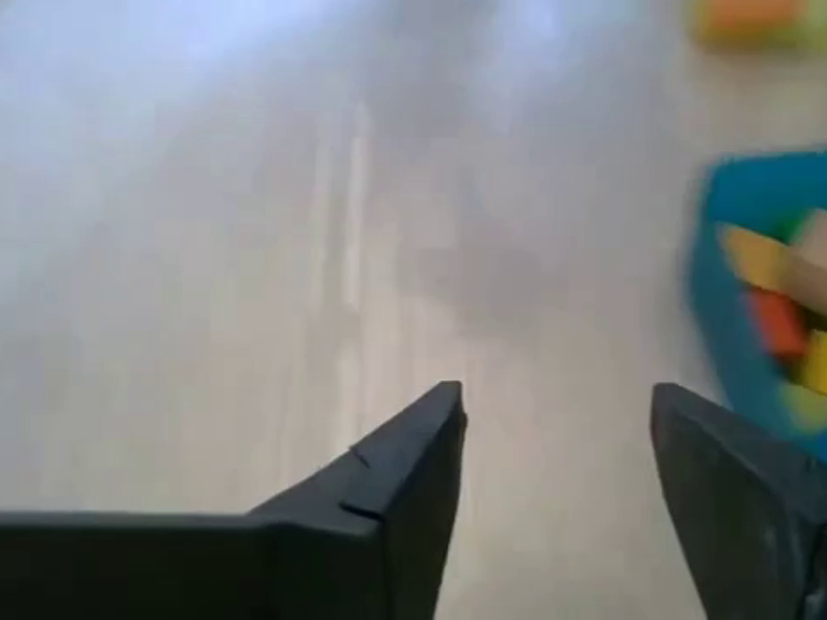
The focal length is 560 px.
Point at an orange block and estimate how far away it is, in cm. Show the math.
Position in the image: (774, 312)
Endpoints: (765, 292), (793, 355)
Span in the image = sqrt((793 - 765)^2 + (355 - 292)^2) = 69 px
Physical span: about 3.2 cm
Distance = focal length * physical span / span in the image = 560 * 3.2 / 69 = 26.0 cm
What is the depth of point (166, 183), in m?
0.354
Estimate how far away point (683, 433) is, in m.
0.087
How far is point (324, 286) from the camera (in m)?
0.316
